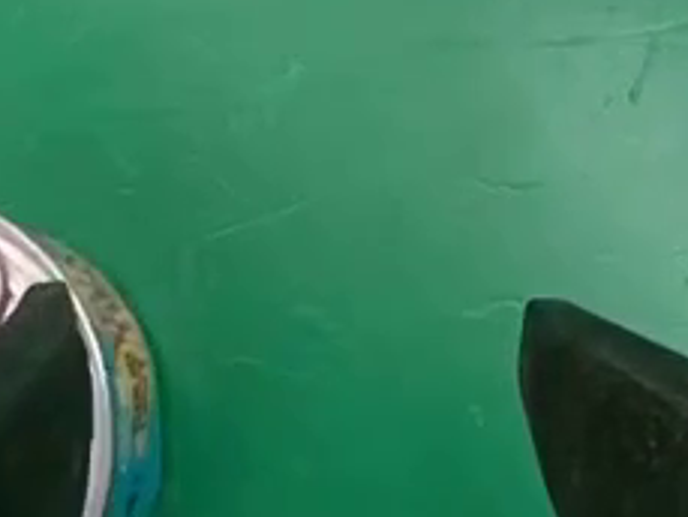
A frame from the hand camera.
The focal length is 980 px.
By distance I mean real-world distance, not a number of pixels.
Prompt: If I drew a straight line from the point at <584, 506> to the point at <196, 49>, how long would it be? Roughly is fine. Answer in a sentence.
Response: The distance from the point at <584, 506> to the point at <196, 49> is 13 cm.

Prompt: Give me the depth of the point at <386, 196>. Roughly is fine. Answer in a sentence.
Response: The point at <386, 196> appears at a camera distance of 19 cm.

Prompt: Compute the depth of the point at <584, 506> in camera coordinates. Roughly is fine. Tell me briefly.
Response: The depth at the point at <584, 506> is 10 cm.

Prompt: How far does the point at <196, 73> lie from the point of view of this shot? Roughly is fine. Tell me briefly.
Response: The depth of the point at <196, 73> is 20 cm.

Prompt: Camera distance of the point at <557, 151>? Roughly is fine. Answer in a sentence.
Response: Relative to the camera, the point at <557, 151> sits at a depth of 18 cm.

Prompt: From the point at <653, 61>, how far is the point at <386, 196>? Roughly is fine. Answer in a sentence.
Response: The direct distance between the point at <653, 61> and the point at <386, 196> works out to 5 cm.

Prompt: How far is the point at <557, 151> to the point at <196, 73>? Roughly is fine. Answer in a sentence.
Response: A straight line from the point at <557, 151> to the point at <196, 73> would be 7 cm long.

